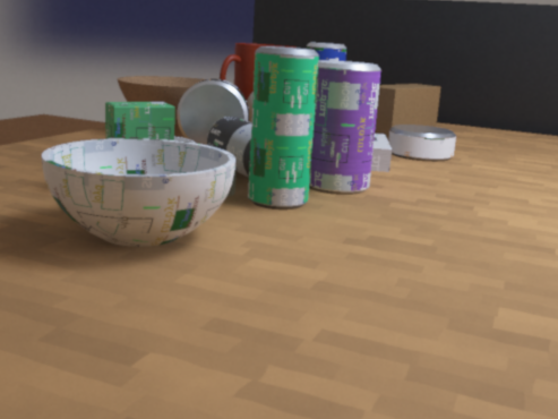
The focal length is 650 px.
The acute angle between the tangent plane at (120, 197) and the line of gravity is 11 degrees.
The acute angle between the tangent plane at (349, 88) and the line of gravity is 0 degrees.
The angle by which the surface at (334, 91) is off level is 90 degrees.
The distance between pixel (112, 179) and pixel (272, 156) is 18 cm.
